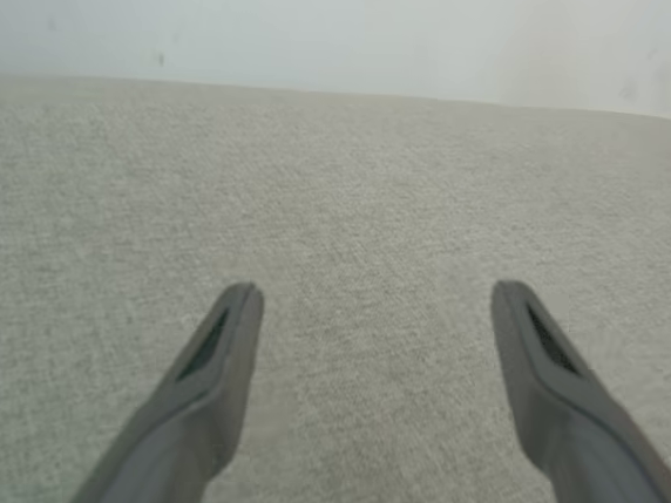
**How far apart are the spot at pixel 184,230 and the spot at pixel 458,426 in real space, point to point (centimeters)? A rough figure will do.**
Approx. 9 centimeters

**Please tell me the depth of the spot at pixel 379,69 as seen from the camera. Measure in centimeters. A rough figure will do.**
Approx. 57 centimeters

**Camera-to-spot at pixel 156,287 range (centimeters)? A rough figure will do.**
Approx. 14 centimeters

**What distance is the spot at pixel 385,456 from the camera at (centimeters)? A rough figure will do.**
Approx. 12 centimeters

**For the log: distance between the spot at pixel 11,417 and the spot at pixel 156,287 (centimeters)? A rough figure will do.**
Approx. 4 centimeters

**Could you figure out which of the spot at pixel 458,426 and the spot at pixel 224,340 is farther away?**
The spot at pixel 458,426

